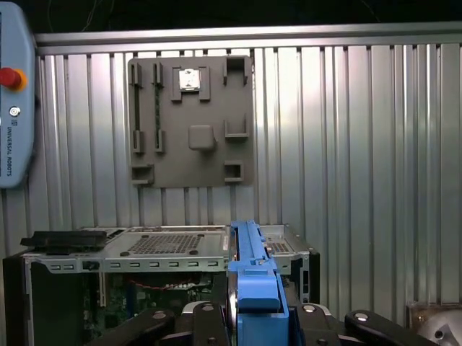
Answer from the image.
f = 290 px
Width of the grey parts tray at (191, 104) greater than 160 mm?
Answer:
Yep.
